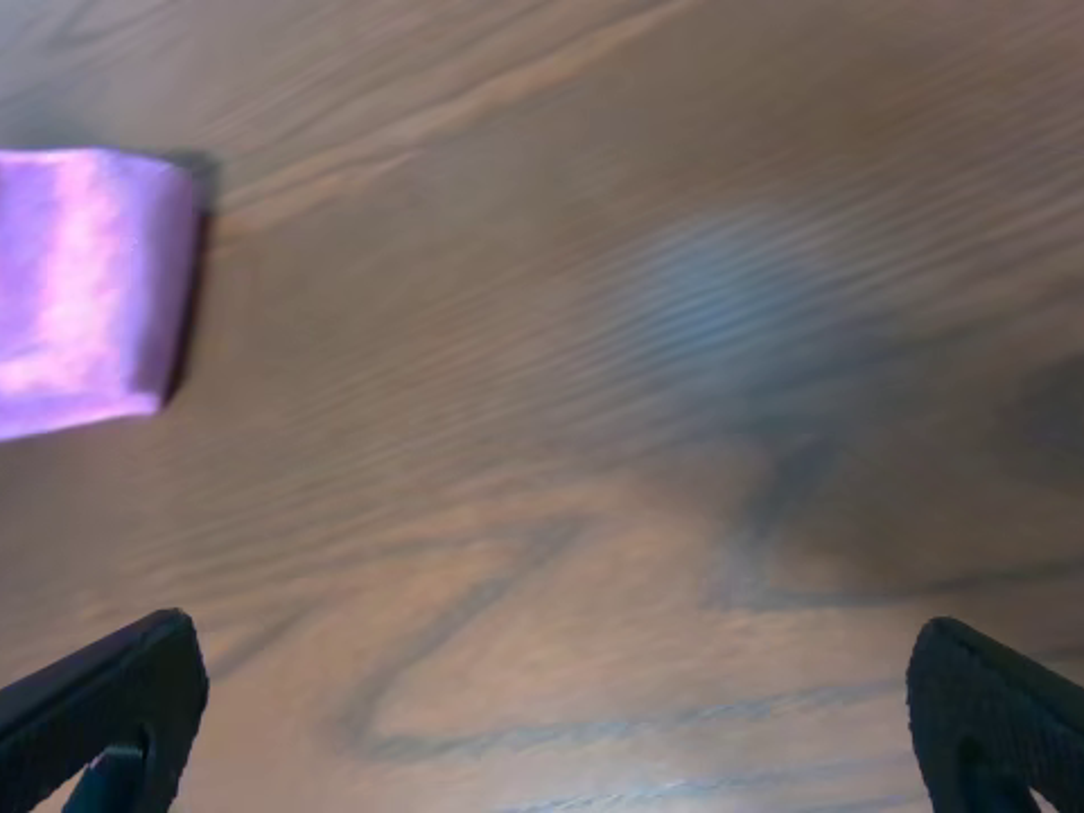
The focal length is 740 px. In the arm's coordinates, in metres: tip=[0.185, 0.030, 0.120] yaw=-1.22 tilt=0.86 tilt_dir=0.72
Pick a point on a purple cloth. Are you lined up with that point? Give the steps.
Purple cloth: at (28, 258)
Spot straight below the gripper: (724, 675)
Error right in the picture ≈ -0.306 m
Error up in the picture ≈ 0.181 m
Picture right, in the arm's axes = (cos(yaw), sin(yaw)) = (cos(-1.22), sin(-1.22)) = (0.344, -0.939)
Picture up, in the arm's axes = (-sin(yaw), cos(yaw)) = (0.939, 0.344)
Move = error right · picture right + error up · picture up = -0.306 · (0.344, -0.939) + 0.181 · (0.939, 0.344) = (0.065, 0.350) m
New position = tip + move = (0.185, 0.030) + (0.065, 0.350) = (0.250, 0.380) m
Distance to move = √(0.065² + 0.350²) = 0.356 m
Lined up (within 0.02 m)? 0.356 ≥ 0.02, so no
